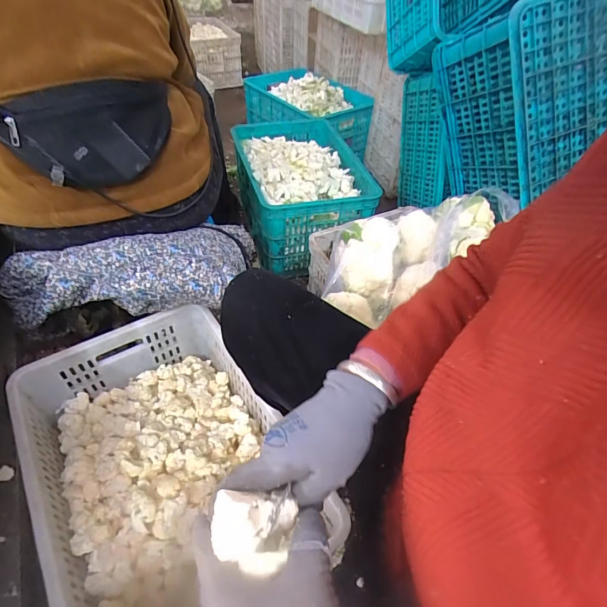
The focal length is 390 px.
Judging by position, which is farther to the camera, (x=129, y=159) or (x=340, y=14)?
(x=340, y=14)

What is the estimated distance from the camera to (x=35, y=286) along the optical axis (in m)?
0.692

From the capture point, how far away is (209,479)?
60.2cm

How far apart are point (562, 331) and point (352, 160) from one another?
1149mm

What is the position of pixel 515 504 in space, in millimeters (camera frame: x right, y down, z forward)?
(105, 100, 193)

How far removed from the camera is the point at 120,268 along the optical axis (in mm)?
673

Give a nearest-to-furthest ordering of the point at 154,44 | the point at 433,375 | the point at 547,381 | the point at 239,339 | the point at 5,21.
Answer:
the point at 547,381 < the point at 433,375 < the point at 239,339 < the point at 5,21 < the point at 154,44

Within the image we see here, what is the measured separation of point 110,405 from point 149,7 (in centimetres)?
73.5

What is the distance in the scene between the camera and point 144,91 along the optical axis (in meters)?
0.655

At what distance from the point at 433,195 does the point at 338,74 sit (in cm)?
89.2

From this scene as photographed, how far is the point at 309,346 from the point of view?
1.628ft

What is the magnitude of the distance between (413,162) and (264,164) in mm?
479

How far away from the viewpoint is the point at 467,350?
23.2 cm

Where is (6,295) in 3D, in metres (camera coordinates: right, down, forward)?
(-0.539, -0.014, 0.705)

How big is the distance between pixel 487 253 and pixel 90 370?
0.711m

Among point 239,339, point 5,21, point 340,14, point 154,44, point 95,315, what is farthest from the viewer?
point 340,14

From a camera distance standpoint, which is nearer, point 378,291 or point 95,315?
point 378,291

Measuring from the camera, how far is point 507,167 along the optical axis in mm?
849

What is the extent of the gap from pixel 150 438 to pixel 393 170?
1.264 m

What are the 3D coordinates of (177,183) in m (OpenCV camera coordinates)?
(-0.226, -0.215, 0.701)

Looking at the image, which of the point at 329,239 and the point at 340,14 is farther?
the point at 340,14

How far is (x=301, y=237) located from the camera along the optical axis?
1122 mm

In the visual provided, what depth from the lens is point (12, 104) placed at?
1.861ft
